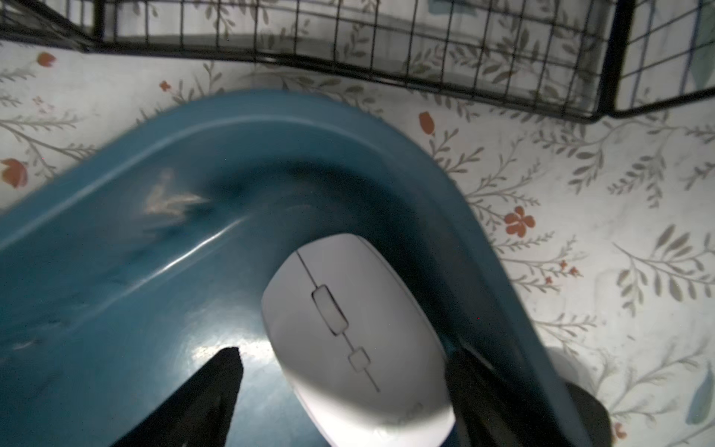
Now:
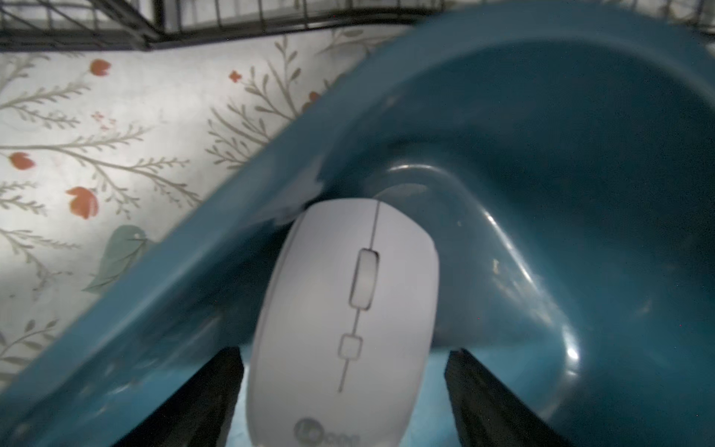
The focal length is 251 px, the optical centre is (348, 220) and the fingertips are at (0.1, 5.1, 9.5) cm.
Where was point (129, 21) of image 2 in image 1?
[58, 29]
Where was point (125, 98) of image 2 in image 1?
[64, 89]
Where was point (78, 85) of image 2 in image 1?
[24, 71]
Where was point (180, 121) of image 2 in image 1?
[111, 116]
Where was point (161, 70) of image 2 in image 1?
[100, 71]
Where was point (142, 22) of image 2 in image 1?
[73, 31]
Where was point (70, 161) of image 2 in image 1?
[8, 135]
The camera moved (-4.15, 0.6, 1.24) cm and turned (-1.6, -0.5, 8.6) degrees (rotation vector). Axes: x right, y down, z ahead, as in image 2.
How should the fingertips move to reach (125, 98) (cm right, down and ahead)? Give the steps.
Match in image 1: (64, 89)
Lens distortion: small
Corrected for the turn = (64, 89) rotated by (1.6, 0.5, -8.6) degrees = (49, 126)
Parallax in x = 49 - 125 = -76 px
Pixels from centre = 49 - 348 = -299 px
Depth = (focal length · move right - pixels from centre · move ahead) / parallax = (251 · (-4.15) - (-299) · 1.24) / (-76) = (-1041.65 - (-370.76)) / (-76) = -670.89 / (-76) = 8.8 cm
Right of the camera ≈ -7.9 cm
Down from the camera ≈ -4.0 cm
From the fingertips = (right, down, depth) - fingertips = (-7.9, -4.0, 8.8) - (0.1, 5.1, 9.5) = (-8.0, -9.1, -0.7) cm
Would the fingertips close on that exact spot? no
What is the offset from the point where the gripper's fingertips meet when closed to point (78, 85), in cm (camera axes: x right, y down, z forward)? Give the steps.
Match in image 1: (24, 71)
Lens distortion: small
Corrected for the turn = (24, 71) rotated by (1.6, 0.5, -8.6) degrees = (6, 114)
Parallax in x = 6 - 78 = -72 px
Pixels from centre = 6 - 348 = -342 px
Depth = (focal length · move right - pixels from centre · move ahead) / parallax = (251 · (-4.15) - (-342) · 1.24) / (-72) = (-1041.65 - (-424.08)) / (-72) = -617.57 / (-72) = 8.6 cm
Right of the camera ≈ -9.3 cm
Down from the camera ≈ -4.3 cm
From the fingertips = (right, down, depth) - fingertips = (-9.3, -4.3, 8.6) - (0.1, 5.1, 9.5) = (-9.4, -9.4, -0.9) cm
Would the fingertips close on that exact spot? no
